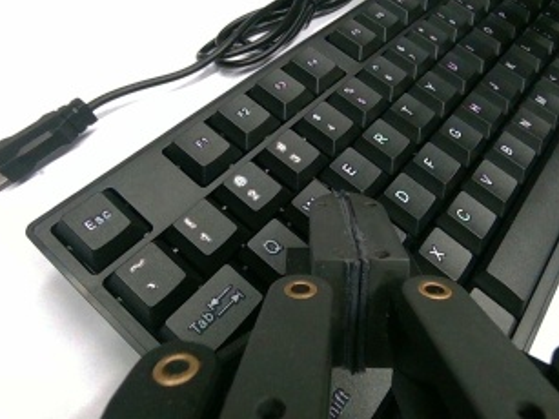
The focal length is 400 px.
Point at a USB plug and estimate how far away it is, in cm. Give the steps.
Position in the image: (28, 150)
Endpoints: (17, 135), (36, 168)
Size in the image = √((36 - 17)² + (168 - 135)²) = 38 px
Actual size ≈ 1.2 cm
Depth = focal length × actual size / size in the image = 400 × 1.2 / 38 = 12.6 cm
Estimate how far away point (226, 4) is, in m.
0.20
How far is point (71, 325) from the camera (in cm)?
11.1
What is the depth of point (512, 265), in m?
0.12
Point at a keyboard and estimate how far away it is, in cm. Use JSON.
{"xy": [448, 104], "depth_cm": 15.4}
